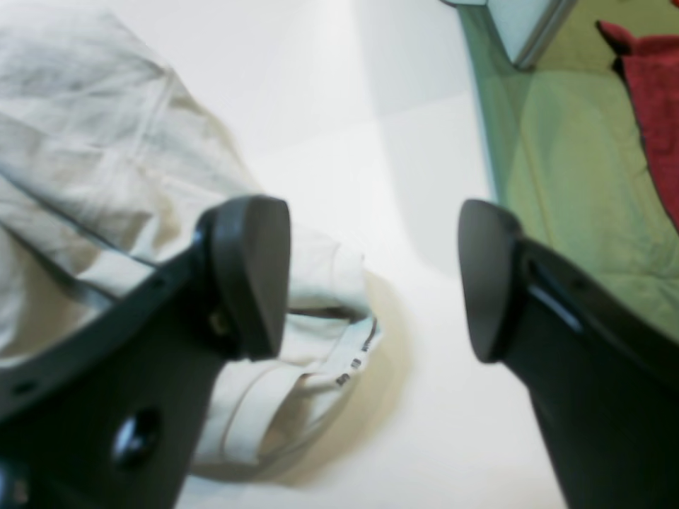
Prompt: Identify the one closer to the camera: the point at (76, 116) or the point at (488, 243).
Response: the point at (488, 243)

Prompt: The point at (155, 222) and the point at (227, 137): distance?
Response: 10.5 centimetres

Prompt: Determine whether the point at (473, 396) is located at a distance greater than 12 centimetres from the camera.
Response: yep

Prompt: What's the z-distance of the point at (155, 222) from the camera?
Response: 24.4 centimetres

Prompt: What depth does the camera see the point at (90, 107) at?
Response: 26.0 centimetres

